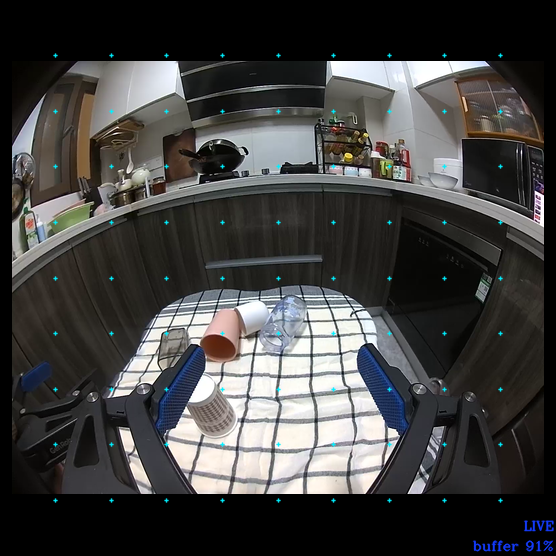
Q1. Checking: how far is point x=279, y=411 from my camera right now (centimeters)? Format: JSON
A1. {"answer_cm": 29.0}

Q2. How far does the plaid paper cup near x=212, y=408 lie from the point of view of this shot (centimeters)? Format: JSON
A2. {"answer_cm": 22.6}

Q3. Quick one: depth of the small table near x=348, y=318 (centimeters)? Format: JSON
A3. {"answer_cm": 49.0}

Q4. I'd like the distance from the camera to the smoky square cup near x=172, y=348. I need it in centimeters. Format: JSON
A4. {"answer_cm": 34.8}

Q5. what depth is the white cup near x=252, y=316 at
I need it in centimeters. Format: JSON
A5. {"answer_cm": 43.4}

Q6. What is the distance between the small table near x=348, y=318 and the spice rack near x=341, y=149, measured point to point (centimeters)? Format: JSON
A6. {"answer_cm": 119.0}

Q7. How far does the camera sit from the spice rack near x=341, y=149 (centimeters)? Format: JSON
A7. {"answer_cm": 108.7}

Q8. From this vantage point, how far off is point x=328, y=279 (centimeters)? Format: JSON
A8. {"answer_cm": 106.5}

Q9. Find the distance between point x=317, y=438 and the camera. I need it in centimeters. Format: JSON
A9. {"answer_cm": 24.2}

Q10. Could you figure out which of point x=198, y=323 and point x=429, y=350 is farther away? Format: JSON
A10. {"answer": "point x=429, y=350"}

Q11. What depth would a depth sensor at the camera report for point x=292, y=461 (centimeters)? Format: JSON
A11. {"answer_cm": 21.1}

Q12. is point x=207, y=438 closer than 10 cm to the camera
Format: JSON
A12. {"answer": false}

